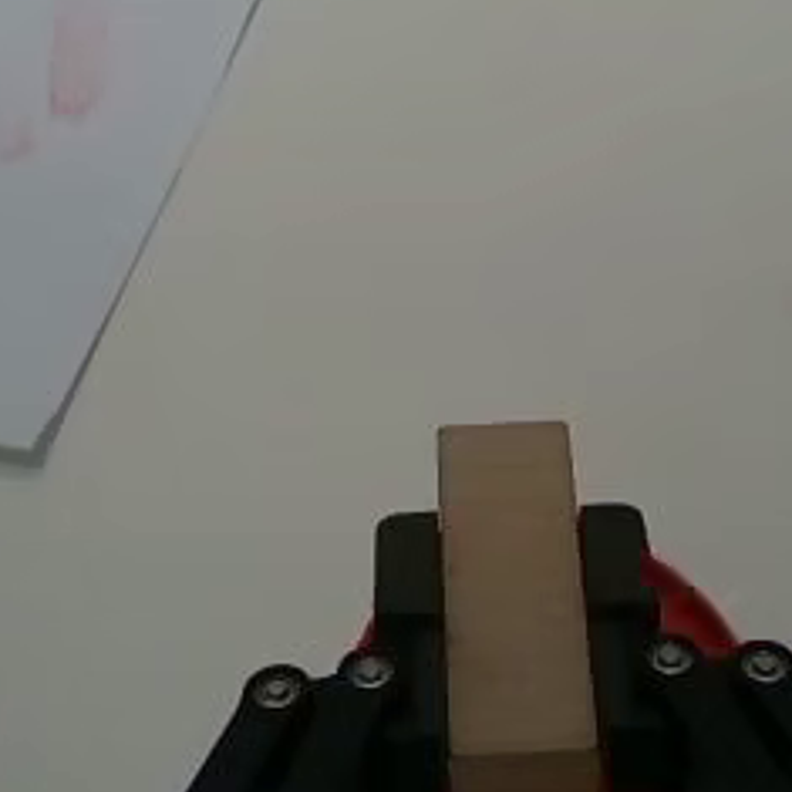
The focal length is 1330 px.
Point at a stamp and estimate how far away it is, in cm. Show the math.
Location: (510, 618)
Edge pixels: (446, 627), (584, 620)
Apparent size = √((584 - 446)² + (627 - 620)²) = 138 px
Physical size ≈ 1.6 cm
Distance from the camera = focal length × physical size / apparent size = 1330 × 1.6 / 138 = 15.4 cm
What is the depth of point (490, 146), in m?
0.293
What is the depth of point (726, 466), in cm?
24.1
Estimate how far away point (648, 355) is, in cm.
25.7
